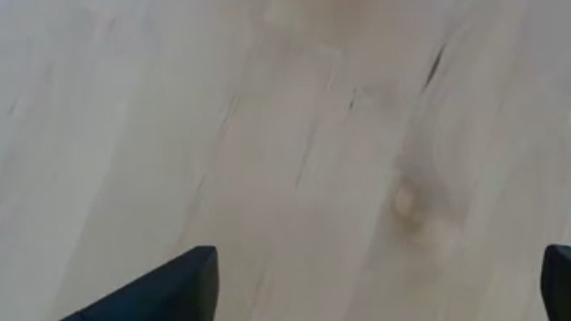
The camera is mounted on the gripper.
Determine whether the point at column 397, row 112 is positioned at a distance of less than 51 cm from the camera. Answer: Yep.
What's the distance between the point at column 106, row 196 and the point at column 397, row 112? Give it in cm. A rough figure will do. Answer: 16
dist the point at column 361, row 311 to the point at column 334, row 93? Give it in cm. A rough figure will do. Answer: 12
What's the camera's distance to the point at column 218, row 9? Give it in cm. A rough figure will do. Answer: 29
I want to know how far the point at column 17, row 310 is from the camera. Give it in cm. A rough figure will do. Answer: 27
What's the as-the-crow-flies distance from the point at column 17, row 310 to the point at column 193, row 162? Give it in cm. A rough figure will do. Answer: 11
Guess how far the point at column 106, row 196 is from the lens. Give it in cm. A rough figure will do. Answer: 28
